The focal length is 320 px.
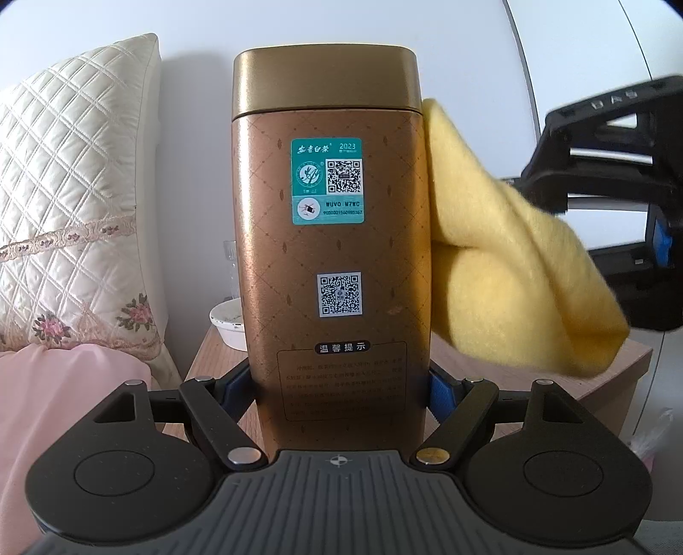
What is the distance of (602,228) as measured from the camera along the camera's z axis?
469 mm

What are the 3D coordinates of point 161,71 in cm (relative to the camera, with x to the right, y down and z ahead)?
(-30.0, -37.8, 42.4)

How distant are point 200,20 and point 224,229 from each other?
16.58 inches

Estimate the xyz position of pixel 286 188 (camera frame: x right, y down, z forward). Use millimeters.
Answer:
(-12, -26, 85)

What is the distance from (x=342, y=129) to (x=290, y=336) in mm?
60

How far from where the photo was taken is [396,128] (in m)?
0.083

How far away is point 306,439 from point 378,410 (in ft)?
0.084

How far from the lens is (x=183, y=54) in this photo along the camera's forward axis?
0.427m

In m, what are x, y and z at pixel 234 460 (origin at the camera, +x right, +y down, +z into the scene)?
(-0.019, 0.035, 0.056)

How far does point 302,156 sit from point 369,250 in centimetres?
3.2

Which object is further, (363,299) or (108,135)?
(108,135)

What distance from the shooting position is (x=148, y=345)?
40.7cm

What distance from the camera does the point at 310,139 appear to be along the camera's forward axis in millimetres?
82

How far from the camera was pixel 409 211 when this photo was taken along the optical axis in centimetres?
8.9

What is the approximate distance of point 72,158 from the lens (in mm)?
318

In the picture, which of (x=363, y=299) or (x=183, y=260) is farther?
(x=183, y=260)

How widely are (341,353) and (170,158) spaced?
1.651 feet

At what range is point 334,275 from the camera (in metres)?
0.090

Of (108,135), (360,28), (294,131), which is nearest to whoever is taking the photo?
(294,131)

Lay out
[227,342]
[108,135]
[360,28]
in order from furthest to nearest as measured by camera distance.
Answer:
[360,28] → [108,135] → [227,342]

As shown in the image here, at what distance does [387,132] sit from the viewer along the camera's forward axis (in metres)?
0.083

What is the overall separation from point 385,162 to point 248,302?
0.055 meters

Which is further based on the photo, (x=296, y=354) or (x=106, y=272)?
(x=106, y=272)
